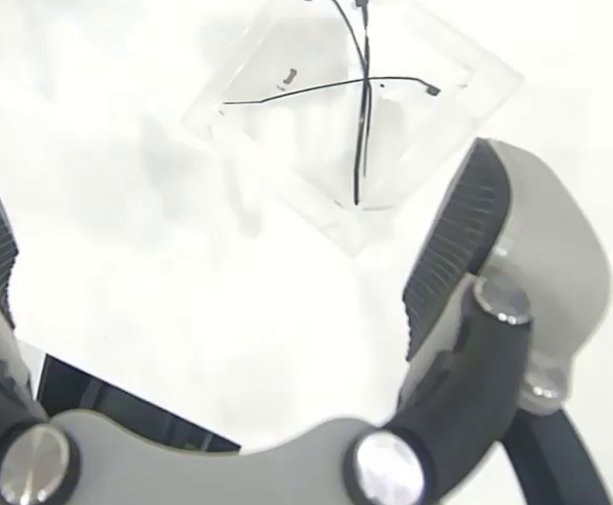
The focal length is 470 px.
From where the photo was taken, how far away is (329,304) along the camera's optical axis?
0.25 meters

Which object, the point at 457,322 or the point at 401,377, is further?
the point at 401,377

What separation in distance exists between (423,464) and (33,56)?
24.3 centimetres

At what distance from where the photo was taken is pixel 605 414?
26.4 centimetres

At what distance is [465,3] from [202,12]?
0.12 meters

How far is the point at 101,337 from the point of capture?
0.893 ft

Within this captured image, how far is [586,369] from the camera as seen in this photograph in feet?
0.84

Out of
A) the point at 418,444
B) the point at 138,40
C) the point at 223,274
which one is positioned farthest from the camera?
the point at 223,274

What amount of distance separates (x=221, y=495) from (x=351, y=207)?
0.580 ft

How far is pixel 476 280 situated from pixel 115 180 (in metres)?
0.20

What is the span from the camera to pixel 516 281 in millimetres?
82

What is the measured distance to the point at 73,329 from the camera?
10.69 inches

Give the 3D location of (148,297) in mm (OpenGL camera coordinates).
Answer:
(-90, -24, -259)

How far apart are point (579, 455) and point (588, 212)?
164 millimetres

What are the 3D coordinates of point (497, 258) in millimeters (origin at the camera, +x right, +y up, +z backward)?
(29, 1, -82)

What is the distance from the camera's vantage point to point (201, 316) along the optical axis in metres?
0.26

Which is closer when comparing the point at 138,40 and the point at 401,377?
the point at 138,40

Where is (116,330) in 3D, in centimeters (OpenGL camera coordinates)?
(-11.2, -4.4, -26.9)

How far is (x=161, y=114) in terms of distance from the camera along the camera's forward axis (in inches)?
8.51

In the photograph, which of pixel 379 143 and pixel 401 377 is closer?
pixel 379 143

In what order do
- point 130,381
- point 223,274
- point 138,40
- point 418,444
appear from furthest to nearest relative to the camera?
point 130,381 → point 223,274 → point 138,40 → point 418,444

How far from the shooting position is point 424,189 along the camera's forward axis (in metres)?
0.23
